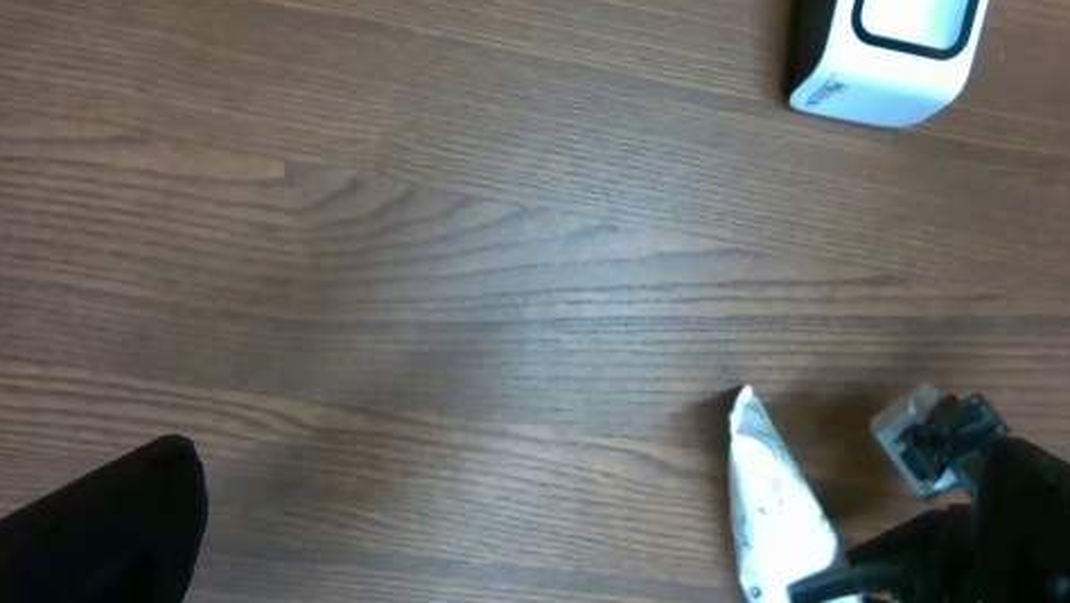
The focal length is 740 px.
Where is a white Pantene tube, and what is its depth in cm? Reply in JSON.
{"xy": [786, 543], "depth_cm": 39.0}
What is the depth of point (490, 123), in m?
0.422
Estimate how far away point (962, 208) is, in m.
0.473
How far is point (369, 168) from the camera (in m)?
0.405
